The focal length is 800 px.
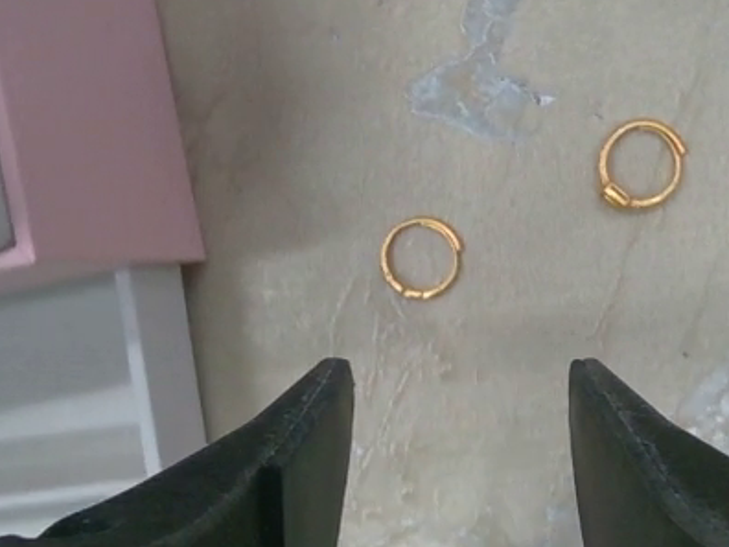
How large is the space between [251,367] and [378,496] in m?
0.049

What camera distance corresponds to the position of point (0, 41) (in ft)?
0.487

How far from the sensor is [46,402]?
0.732ft

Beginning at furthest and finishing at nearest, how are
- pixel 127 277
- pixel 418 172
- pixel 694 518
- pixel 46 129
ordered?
pixel 418 172 → pixel 127 277 → pixel 46 129 → pixel 694 518

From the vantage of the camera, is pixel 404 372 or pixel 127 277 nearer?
pixel 127 277

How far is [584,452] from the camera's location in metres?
0.125

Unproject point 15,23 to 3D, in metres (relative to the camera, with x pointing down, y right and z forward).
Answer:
(-0.045, -0.062, 0.154)

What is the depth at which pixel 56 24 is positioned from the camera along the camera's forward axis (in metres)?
0.169

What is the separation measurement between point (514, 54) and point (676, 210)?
0.191 feet

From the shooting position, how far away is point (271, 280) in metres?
0.219

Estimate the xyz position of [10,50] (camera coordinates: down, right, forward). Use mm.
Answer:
(-39, -62, 151)

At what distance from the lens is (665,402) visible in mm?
199

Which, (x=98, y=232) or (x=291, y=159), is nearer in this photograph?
(x=98, y=232)

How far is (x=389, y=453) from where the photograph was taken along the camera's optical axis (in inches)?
8.41

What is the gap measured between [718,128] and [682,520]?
150 mm

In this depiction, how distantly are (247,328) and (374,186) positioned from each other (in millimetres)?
51

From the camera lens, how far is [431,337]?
21.1 centimetres

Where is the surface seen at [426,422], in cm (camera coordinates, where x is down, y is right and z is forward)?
(4.0, 1.7, 21.1)

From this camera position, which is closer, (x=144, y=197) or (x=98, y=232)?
(x=98, y=232)

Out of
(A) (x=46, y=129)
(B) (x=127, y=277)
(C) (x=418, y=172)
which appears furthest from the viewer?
(C) (x=418, y=172)

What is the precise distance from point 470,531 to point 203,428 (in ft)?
0.248

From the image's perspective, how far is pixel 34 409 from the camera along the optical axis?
0.224 meters
